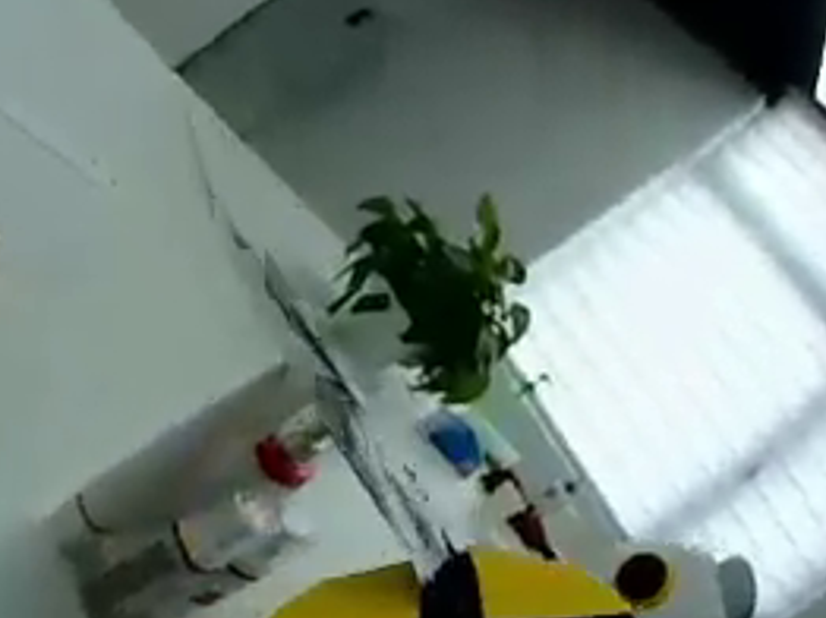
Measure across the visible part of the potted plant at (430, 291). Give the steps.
Actual span ~ 32.2 cm
Endpoints: (430, 215), (430, 392)
Span in the image = 392 - 215 = 177 px
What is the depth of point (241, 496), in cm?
29.0
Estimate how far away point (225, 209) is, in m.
1.00
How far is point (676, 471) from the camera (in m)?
2.29
